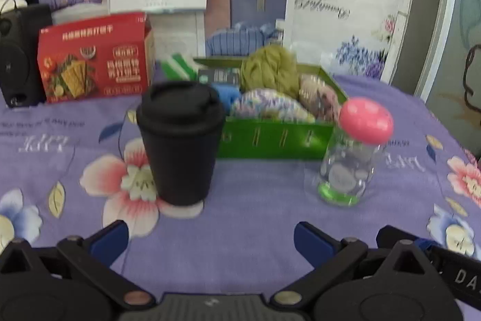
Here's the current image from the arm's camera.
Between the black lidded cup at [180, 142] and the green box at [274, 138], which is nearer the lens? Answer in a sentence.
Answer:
From the camera's viewpoint, the closer of the green box at [274, 138] and the black lidded cup at [180, 142] is the black lidded cup.
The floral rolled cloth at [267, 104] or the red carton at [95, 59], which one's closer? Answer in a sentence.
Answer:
The red carton at [95, 59] and the floral rolled cloth at [267, 104] differ in depth, and the closer of them is the floral rolled cloth.
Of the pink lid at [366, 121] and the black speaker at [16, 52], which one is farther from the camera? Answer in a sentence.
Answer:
Between the pink lid at [366, 121] and the black speaker at [16, 52], the one that lies farther from the camera is the black speaker.
